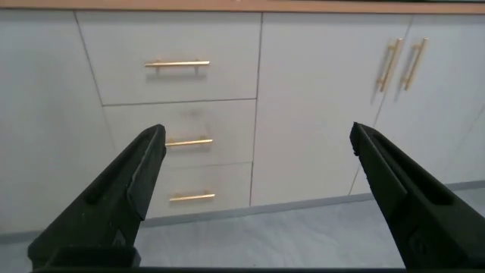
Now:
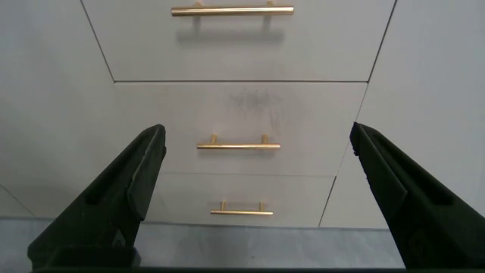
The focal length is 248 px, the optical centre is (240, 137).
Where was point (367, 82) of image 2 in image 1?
[256, 98]
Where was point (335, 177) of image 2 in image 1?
[252, 162]
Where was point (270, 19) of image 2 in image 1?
[198, 68]
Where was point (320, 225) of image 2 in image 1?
[251, 204]
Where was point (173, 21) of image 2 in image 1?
[144, 69]
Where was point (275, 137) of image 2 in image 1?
[209, 136]
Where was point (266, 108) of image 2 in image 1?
[201, 117]
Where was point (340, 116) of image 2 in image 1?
[245, 119]
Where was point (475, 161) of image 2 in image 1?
[327, 142]
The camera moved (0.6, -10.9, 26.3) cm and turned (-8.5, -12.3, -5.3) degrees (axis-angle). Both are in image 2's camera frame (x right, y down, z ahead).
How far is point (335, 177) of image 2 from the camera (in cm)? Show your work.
Match in image 1: (252, 162)
Lens distortion: small
Corrected for the turn = (252, 162) rotated by (8.5, 12.3, 5.3) degrees = (306, 129)
Shift in y = 129 - 177 = -48 px
Pixels from centre = 129 - 137 = -8 px
Depth = (focal length * move down - pixels from centre * move ahead) / shift = (248 * (-10.9) - (-8) * 26.3) / (-48) = (-2703.2 - (-210.4)) / (-48) = -2492.8 / (-48) = 51.9 cm
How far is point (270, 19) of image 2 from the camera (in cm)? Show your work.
Match in image 1: (198, 68)
Lens distortion: small
Corrected for the turn = (198, 68) rotated by (8.5, 12.3, 5.3) degrees = (259, 26)
Shift in x = 259 - 270 = -11 px
Pixels from centre = 259 - 240 = 19 px
Depth = (focal length * move right - pixels from centre * move ahead) / shift = (248 * 0.6 - 19 * 26.3) / (-11) = (148.8 - 499.7) / (-11) = -350.9 / (-11) = 31.9 cm
